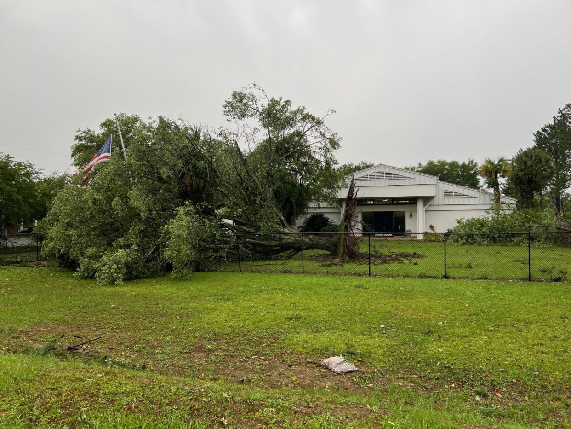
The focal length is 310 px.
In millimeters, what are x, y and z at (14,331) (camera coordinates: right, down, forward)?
(-4354, 1875, 5027)

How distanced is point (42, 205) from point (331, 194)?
69.1ft

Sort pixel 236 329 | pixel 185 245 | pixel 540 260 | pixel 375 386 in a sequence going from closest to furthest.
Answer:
pixel 375 386 < pixel 236 329 < pixel 185 245 < pixel 540 260

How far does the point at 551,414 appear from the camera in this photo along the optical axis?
9.24ft

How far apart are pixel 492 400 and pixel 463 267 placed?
8972 millimetres

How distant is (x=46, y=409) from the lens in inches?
93.7

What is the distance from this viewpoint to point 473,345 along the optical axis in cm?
431

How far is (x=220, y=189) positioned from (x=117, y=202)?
3968 mm

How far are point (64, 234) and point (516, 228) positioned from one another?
18.7 meters

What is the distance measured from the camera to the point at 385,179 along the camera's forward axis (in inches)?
985

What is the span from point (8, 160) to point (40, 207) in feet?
12.0

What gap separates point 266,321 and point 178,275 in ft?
18.0

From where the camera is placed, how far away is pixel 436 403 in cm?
297

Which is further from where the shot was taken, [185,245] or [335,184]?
[335,184]

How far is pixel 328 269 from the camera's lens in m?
11.4

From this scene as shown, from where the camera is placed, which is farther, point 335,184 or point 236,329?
point 335,184

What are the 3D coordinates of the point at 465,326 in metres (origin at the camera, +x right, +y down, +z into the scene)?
(2.96, 1.83, 5.12)

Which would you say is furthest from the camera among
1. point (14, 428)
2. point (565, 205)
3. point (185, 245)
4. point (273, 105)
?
point (565, 205)

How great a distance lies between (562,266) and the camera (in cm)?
1046

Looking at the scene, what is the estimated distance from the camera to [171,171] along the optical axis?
39.7 feet

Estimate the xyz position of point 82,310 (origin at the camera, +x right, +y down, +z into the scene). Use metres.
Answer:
(-4.15, 1.96, 6.38)

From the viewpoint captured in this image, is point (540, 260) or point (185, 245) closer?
point (185, 245)

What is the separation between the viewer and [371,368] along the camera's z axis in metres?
3.77
